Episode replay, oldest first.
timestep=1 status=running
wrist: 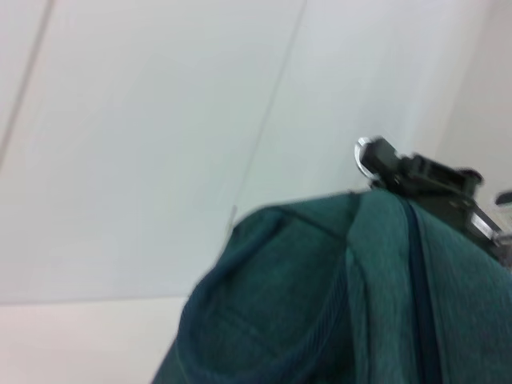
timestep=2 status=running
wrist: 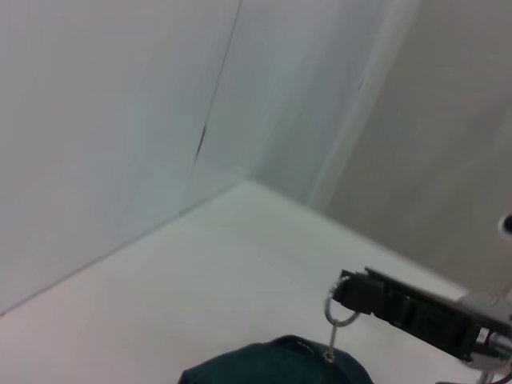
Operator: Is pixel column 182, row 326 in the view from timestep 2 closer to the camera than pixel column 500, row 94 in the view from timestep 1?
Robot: Yep.
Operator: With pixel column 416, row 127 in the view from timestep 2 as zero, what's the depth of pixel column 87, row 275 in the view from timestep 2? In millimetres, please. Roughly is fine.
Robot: -838 mm.
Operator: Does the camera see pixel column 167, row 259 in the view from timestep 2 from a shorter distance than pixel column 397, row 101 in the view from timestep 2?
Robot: Yep.
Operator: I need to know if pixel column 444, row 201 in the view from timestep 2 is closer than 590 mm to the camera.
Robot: Nope.
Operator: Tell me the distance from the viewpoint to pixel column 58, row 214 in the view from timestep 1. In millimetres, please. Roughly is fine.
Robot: 478 mm.
